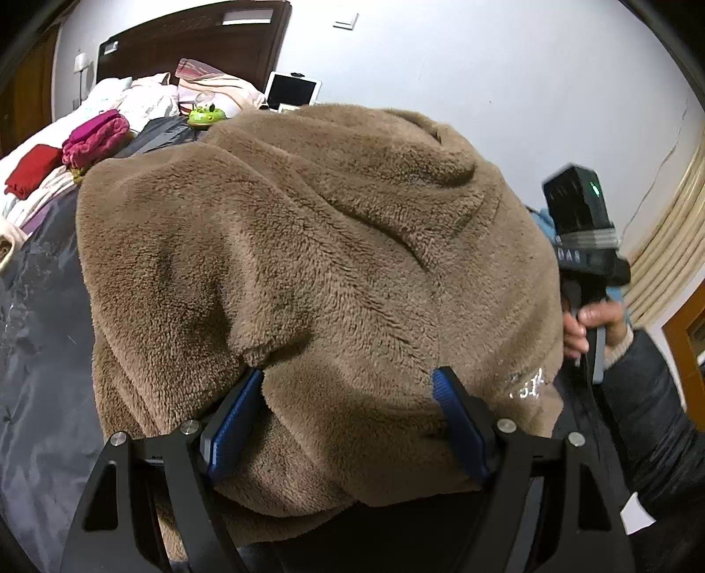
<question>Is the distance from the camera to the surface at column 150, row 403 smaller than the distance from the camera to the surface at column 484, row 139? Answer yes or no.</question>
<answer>yes</answer>
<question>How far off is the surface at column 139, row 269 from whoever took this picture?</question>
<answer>0.073 m</answer>
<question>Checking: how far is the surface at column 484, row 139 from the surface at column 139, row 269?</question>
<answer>1.151 m</answer>
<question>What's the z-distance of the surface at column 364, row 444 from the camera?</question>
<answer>0.087 m</answer>
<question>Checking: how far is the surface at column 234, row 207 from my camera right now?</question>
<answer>0.090 m</answer>
